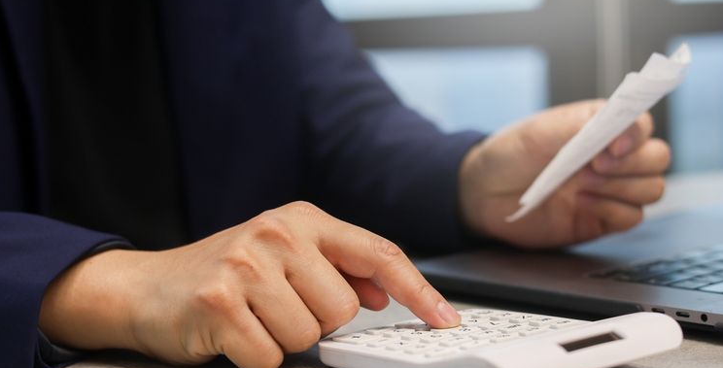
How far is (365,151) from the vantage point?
1024 millimetres

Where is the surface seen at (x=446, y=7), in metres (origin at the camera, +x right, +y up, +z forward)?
(0.25, 0.51, 2.39)

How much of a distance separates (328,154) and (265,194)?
0.11 meters

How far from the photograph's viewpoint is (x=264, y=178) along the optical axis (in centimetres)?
102

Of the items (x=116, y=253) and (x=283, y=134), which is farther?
(x=283, y=134)

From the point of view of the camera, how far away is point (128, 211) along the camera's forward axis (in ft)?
3.20

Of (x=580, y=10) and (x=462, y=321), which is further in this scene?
(x=580, y=10)

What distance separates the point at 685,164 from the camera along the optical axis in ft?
8.86

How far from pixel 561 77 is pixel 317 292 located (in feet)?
6.83

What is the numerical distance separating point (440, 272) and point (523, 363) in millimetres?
312

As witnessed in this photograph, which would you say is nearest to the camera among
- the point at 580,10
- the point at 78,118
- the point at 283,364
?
the point at 283,364

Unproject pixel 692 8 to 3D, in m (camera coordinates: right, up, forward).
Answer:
(0.98, 0.52, 2.43)

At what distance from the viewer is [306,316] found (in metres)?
0.49

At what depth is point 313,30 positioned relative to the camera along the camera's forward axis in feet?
3.75

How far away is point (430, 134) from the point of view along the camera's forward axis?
3.19ft

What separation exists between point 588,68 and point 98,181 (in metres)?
1.79

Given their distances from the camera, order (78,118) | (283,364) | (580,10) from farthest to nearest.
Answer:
(580,10)
(78,118)
(283,364)

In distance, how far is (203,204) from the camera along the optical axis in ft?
3.19

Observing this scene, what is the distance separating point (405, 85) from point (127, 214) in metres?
1.67

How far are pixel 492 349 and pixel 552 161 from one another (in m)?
0.38

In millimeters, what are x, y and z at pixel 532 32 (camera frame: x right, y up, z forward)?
(495, 440, 2391)

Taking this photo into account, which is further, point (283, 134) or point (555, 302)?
point (283, 134)

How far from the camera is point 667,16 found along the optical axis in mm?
2391
